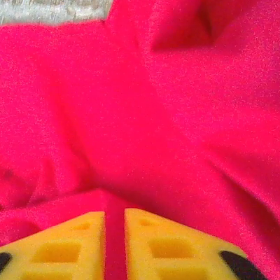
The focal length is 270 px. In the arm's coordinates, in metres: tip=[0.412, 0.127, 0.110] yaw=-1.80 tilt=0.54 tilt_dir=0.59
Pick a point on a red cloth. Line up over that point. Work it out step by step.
Red cloth: at (62, 105)
Going straight down, the gripper lands at: (166, 169)
Error right in the image ≈ -0.074 m
Error up in the image ≈ 0.038 m
Image right, in the arm's axes = (cos(yaw), sin(yaw)) = (cos(-1.80), sin(-1.80)) = (-0.227, -0.974)
Image up, in the arm's axes = (-sin(yaw), cos(yaw)) = (0.974, -0.227)
Move = error right * image right + error up * image up = -0.074 * (-0.227, -0.974) + 0.038 * (0.974, -0.227) = (0.054, 0.063) m
Goal = tip + move = (0.412, 0.127) + (0.054, 0.063) = (0.466, 0.190) m
Length of the move = sqrt(0.054^2 + 0.063^2) = 0.083 m
Lined up to begin with (within 0.02 m)? 0.083 >= 0.02, so no
